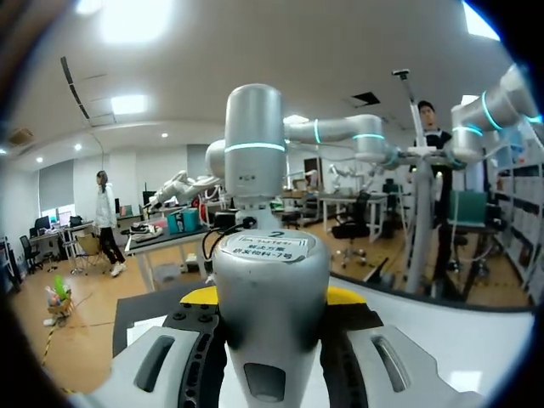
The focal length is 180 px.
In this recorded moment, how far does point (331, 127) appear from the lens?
608 mm

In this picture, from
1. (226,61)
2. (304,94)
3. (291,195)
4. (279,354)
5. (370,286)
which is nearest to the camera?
(279,354)

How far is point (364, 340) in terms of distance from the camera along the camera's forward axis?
4.7 cm

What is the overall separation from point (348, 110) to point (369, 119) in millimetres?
3394

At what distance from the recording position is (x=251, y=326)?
62 millimetres

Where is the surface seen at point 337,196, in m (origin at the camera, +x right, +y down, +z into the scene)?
(1.173, -0.266, 3.362)

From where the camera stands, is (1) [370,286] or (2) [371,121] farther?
(2) [371,121]

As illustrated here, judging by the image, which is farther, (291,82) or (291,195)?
(291,195)

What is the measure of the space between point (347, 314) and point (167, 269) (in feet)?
7.869

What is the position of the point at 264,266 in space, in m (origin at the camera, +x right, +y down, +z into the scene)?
(-0.004, 0.019, 0.060)

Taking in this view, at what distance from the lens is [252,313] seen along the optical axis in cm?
6.1

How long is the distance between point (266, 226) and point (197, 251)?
1283mm

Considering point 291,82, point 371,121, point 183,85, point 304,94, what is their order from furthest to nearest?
point 304,94, point 291,82, point 183,85, point 371,121

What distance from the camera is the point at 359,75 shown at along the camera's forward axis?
186.8 cm

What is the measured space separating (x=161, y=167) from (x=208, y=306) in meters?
5.016

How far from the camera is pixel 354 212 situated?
2.277 m

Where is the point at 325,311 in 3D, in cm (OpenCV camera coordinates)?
(2.4, 4.9, 7.5)

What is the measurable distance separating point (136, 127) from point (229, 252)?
4.020 m

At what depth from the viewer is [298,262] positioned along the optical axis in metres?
0.062

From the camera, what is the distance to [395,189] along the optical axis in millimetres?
3879

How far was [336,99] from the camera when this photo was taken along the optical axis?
9.058 ft

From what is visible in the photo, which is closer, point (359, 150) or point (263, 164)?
point (263, 164)

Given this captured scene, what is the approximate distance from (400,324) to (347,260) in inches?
84.94
